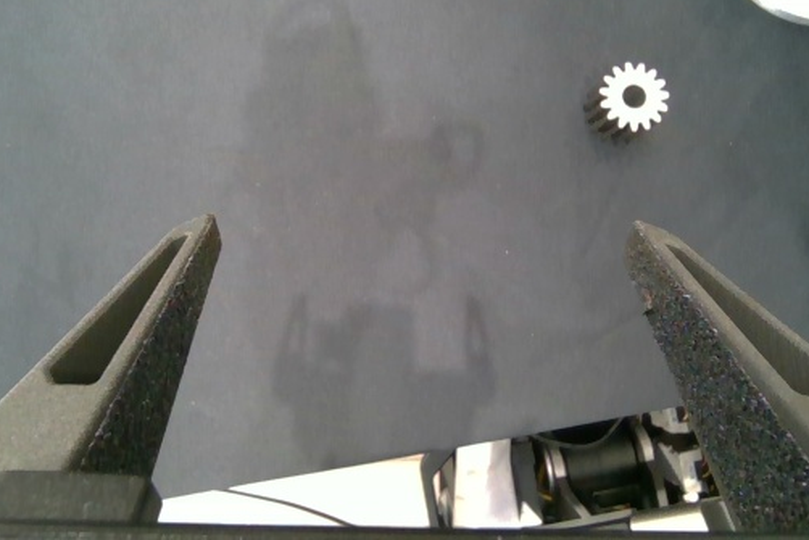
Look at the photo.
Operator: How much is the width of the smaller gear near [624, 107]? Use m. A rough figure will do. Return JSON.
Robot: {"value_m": 0.04}
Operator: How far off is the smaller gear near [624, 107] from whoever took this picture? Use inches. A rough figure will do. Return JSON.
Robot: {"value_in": 13}
